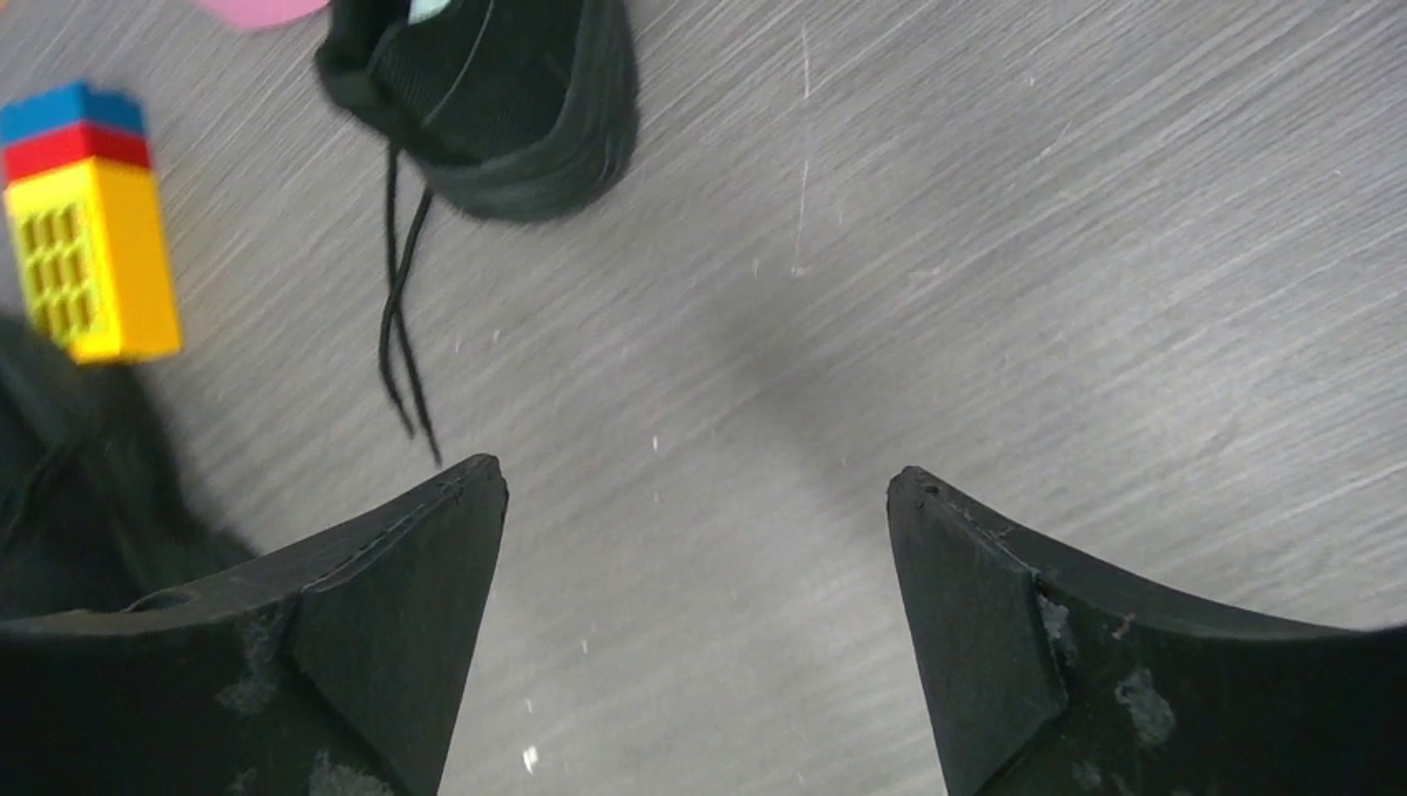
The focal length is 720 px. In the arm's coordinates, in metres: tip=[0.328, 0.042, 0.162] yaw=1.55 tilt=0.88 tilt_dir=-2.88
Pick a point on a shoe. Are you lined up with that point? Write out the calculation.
Shoe: at (105, 539)
Spot straight below the gripper: (821, 425)
Error right in the picture ≈ -0.328 m
Error up in the picture ≈ -0.060 m
Picture right, in the arm's axes = (cos(yaw), sin(yaw)) = (cos(1.55), sin(1.55)) = (0.021, 1.000)
Picture up, in the arm's axes = (-sin(yaw), cos(yaw)) = (-1.000, 0.021)
Move = error right × picture right + error up × picture up = -0.328 × (0.021, 1.000) + (-0.060) × (-1.000, 0.021) = (0.053, -0.329) m
Target = tip + move = (0.328, 0.042) + (0.053, -0.329) = (0.381, -0.287) m
Length of the move = √(0.053² + (-0.329)²) = 0.333 m
Lined up (within 0.02 m)? 0.333 ≥ 0.02, so no
